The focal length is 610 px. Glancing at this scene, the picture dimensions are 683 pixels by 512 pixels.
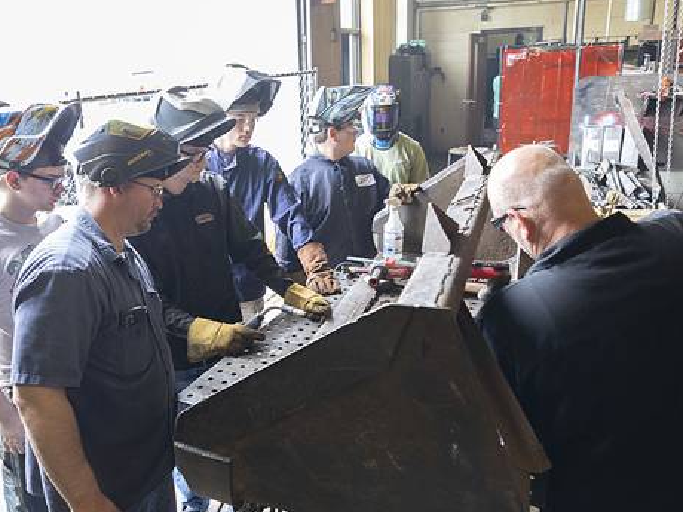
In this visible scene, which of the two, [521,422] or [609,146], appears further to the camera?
[609,146]

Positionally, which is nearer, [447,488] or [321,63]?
[447,488]

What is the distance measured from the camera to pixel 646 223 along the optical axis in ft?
4.07

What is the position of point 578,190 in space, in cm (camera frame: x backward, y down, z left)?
(-132, -14, -52)

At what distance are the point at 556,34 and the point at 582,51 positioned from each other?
11.6 ft

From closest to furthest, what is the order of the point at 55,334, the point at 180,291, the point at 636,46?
the point at 55,334 < the point at 180,291 < the point at 636,46

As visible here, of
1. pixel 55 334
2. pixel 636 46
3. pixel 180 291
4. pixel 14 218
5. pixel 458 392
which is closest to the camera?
pixel 458 392

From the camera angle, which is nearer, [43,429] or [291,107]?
[43,429]

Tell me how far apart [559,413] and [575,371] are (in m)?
0.10

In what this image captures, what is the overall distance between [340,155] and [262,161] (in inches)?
16.0

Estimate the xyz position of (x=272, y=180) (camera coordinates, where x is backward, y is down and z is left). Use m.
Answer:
(-2.75, -0.33, 0.29)

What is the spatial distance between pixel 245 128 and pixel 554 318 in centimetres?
184

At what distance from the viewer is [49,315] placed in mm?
1251

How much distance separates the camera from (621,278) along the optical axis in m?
1.09

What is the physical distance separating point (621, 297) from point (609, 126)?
4.39 m

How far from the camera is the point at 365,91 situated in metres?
3.12

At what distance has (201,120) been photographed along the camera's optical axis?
1948mm

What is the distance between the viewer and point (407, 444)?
1057 millimetres

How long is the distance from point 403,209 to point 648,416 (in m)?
1.43

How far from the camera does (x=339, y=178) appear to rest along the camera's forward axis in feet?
9.66

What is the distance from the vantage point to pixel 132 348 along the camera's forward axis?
4.66 feet

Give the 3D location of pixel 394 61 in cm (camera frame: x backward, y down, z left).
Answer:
(-961, -299, -84)

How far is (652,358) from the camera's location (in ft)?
3.56
